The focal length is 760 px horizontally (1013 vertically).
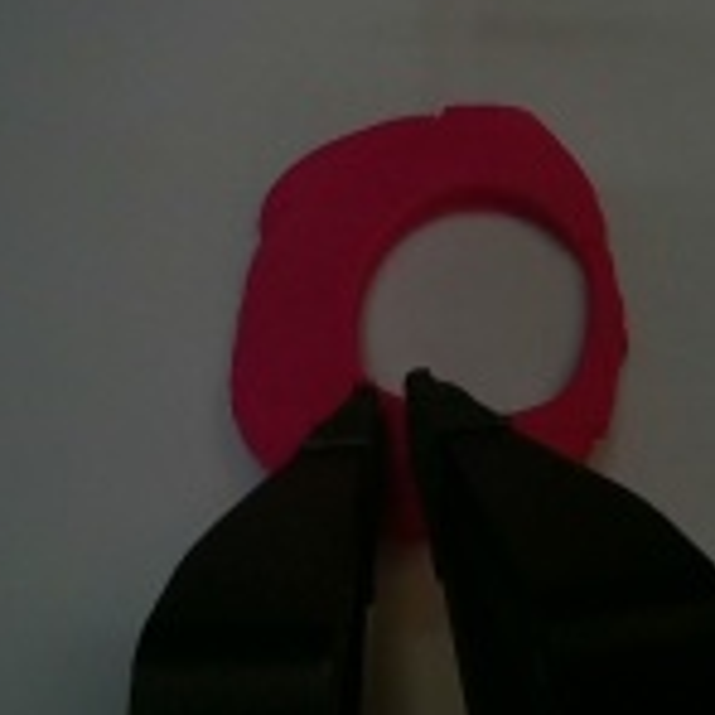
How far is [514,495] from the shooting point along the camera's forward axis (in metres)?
0.095

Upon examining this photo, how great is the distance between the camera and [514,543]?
0.279 feet

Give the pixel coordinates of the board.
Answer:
[50, 161]

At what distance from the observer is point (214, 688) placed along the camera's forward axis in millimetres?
72

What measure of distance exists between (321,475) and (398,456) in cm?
3.4

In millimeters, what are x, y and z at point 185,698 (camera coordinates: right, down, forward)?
(-16, 24, 72)

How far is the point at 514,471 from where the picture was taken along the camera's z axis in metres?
0.101

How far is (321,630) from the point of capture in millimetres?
75

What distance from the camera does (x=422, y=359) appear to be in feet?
0.487

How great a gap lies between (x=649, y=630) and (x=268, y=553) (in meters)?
0.041

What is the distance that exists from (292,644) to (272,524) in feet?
0.068

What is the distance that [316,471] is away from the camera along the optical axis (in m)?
0.107

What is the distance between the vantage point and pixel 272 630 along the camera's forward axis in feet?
0.247

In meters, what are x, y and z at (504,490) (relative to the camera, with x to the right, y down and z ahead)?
(0.019, 0.013, 0.096)

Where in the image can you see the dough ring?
(306, 326)
